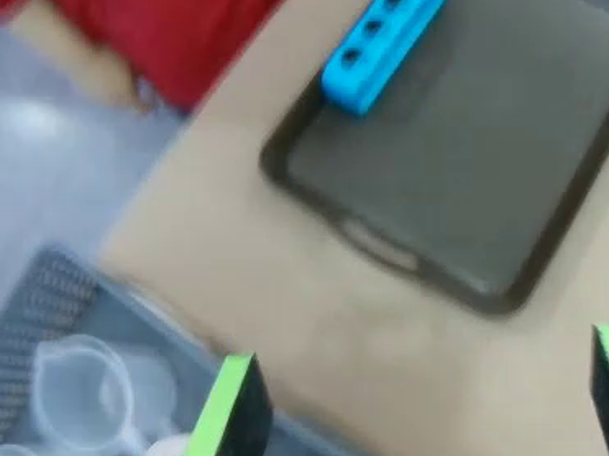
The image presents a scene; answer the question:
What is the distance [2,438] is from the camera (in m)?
0.549

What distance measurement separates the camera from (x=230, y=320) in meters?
0.566

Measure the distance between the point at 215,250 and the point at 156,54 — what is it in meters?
0.297

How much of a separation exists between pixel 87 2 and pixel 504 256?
0.529 metres

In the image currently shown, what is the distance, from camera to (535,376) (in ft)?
1.671

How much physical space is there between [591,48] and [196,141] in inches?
16.95

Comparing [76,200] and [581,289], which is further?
[76,200]

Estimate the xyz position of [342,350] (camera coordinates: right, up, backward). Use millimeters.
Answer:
(34, -113, -544)

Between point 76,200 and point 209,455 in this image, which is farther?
point 76,200

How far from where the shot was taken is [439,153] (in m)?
0.562

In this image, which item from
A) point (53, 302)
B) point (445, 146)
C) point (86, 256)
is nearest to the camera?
point (53, 302)

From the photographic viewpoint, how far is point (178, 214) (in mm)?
597

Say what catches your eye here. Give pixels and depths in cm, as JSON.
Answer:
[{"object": "dark tray", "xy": [516, 148], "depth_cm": 55.1}, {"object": "blue four-hole rack", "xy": [388, 31], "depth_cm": 54.1}]

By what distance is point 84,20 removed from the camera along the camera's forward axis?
2.151 ft

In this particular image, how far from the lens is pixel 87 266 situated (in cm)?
46.3

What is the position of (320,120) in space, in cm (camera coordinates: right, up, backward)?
(1.6, 10.7, -58.9)

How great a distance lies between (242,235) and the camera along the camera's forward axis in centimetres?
58.2

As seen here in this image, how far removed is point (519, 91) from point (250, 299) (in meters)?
0.338
